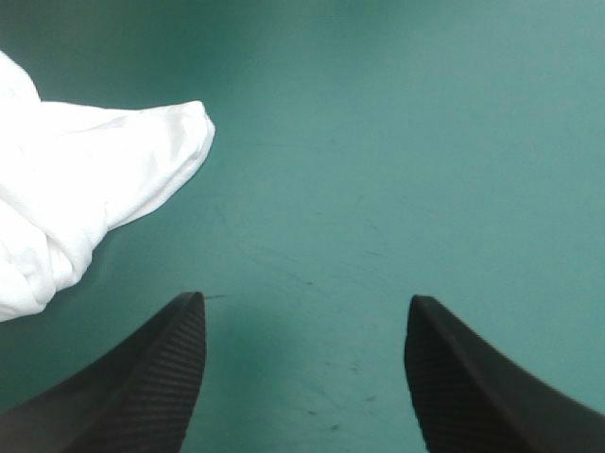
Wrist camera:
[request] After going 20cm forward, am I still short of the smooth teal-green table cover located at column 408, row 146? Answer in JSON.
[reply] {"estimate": true}
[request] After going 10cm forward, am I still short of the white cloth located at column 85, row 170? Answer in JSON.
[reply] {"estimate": true}
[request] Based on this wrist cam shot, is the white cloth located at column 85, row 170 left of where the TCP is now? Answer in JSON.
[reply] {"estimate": true}
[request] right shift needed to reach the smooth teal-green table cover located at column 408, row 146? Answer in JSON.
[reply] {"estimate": true}
